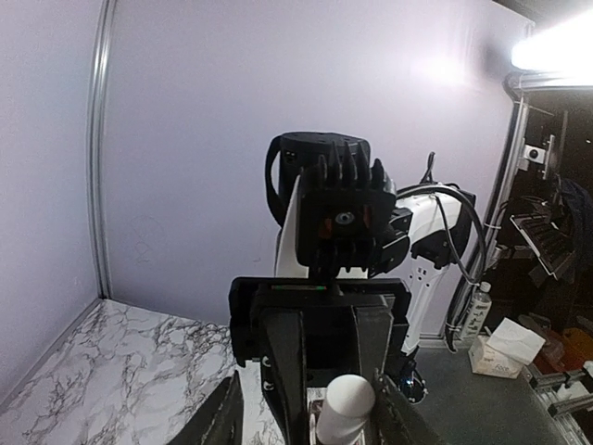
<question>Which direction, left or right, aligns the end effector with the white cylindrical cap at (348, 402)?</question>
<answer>The answer is right.</answer>
